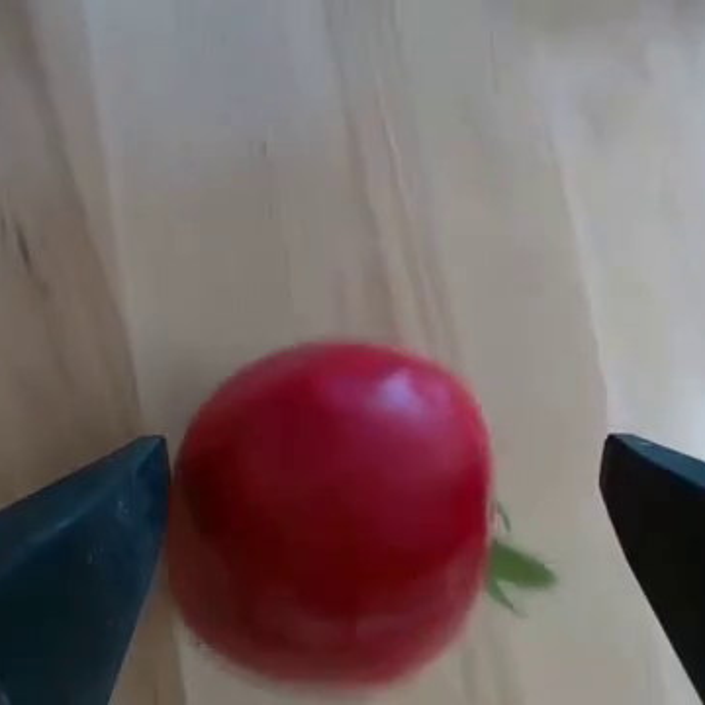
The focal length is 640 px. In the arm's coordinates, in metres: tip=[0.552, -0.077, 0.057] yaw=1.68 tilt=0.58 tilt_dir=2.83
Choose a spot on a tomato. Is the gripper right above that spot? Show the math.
Tomato: at (335, 514)
Spot straight below the gripper: (396, 463)
Error right in the image ≈ -0.010 m
Error up in the image ≈ -0.009 m
Image right, in the arm's axes = (cos(yaw), sin(yaw)) = (cos(1.68), sin(1.68)) = (-0.109, 0.994)
Image up, in the arm's axes = (-sin(yaw), cos(yaw)) = (-0.994, -0.109)
Move = error right × image right + error up × image up = -0.010 × (-0.109, 0.994) + (-0.009) × (-0.994, -0.109) = (0.010, -0.009) m
Goal = tip + move = (0.552, -0.077) + (0.010, -0.009) = (0.562, -0.086) m
Length of the move = √(0.010² + (-0.009)²) = 0.013 m
Lined up (within 0.02 m)? 0.013 < 0.02, so yes
